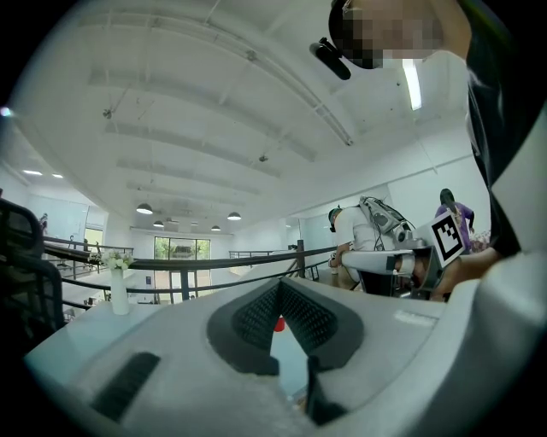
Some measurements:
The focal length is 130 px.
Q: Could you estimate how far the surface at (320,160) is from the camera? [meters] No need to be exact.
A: roughly 3.5 meters
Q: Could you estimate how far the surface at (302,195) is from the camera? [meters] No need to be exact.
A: roughly 3.9 meters
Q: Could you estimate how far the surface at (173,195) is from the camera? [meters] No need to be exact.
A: roughly 4.3 meters
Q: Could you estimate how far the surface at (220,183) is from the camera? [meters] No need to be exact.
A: roughly 4.5 meters
